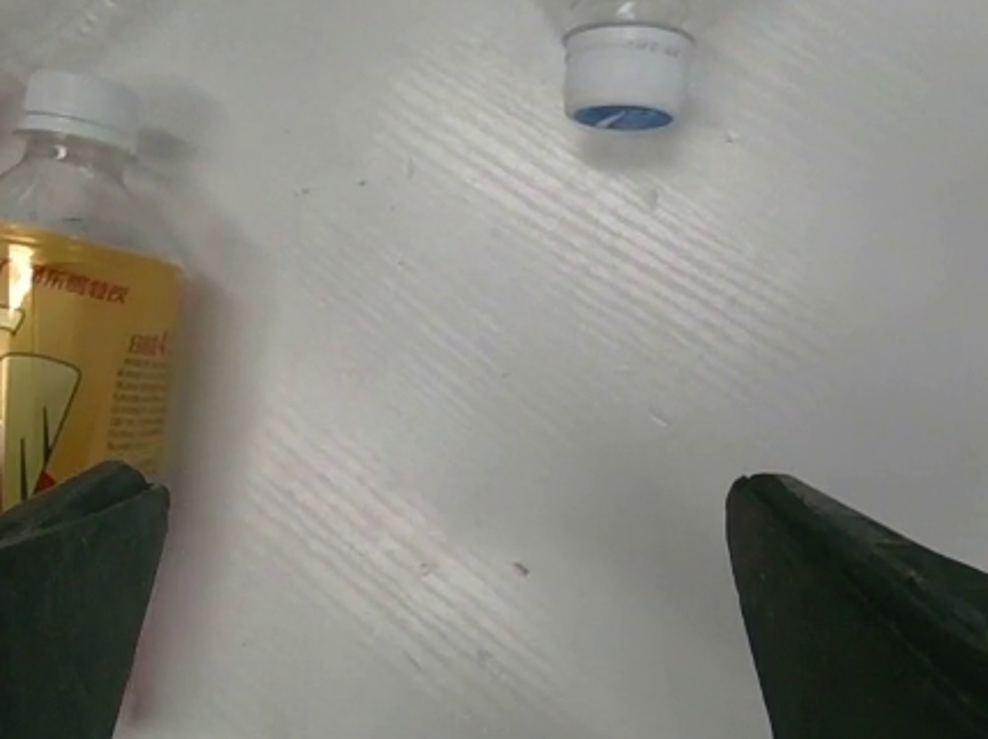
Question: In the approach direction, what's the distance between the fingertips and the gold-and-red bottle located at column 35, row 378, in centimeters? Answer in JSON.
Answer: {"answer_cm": 6.7}

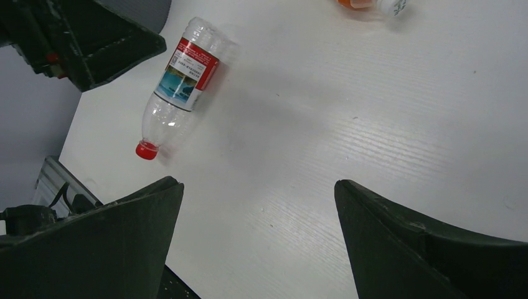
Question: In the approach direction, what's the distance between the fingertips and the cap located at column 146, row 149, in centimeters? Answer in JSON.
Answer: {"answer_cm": 18.6}

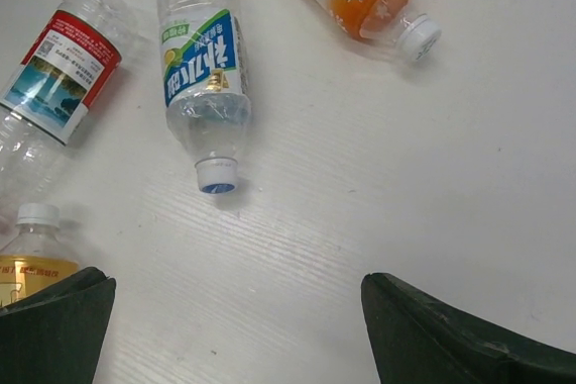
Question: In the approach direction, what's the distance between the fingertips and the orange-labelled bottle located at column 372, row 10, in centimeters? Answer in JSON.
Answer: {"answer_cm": 24.7}

